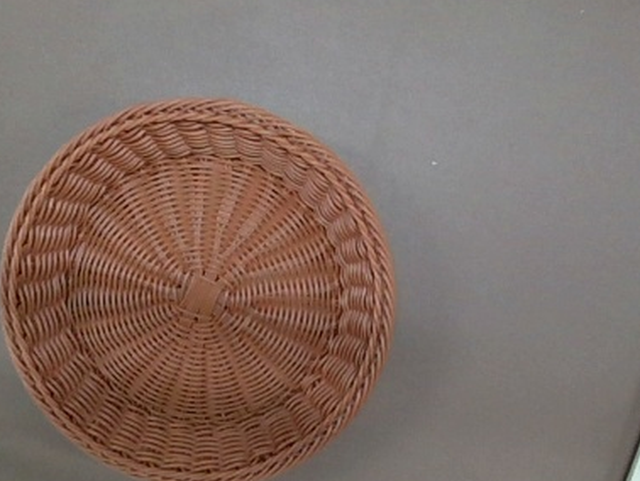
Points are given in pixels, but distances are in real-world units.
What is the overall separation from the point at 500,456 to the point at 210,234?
0.315 metres

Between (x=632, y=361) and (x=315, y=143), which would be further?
(x=632, y=361)

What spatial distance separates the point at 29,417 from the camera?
21.08 inches

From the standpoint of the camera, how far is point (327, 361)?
52.9 cm

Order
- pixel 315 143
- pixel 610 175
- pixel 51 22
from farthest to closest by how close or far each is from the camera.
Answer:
pixel 610 175, pixel 51 22, pixel 315 143

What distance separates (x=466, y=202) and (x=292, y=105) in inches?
6.29

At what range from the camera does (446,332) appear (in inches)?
21.73

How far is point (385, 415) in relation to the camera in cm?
55.5

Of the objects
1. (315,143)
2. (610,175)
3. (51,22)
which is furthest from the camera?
(610,175)

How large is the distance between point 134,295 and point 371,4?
0.292 m

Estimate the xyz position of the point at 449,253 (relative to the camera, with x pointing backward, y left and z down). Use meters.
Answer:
(-0.547, -0.106, 0.012)

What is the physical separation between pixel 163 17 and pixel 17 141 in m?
0.149

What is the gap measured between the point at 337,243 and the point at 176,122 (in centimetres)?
15.2

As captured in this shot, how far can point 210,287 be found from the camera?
1.717 ft

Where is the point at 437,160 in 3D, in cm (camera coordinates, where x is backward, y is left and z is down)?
(-54.0, -9.3, -6.3)

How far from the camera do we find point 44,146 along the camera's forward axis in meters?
0.519

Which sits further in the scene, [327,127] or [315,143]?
[327,127]

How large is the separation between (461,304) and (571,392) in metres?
0.126

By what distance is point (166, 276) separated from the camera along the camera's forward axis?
52.1 centimetres

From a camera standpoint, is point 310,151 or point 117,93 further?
point 117,93

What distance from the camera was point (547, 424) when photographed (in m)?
0.564

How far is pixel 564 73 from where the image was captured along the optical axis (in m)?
0.541

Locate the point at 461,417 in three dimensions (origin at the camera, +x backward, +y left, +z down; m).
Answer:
(-0.559, -0.122, 0.153)
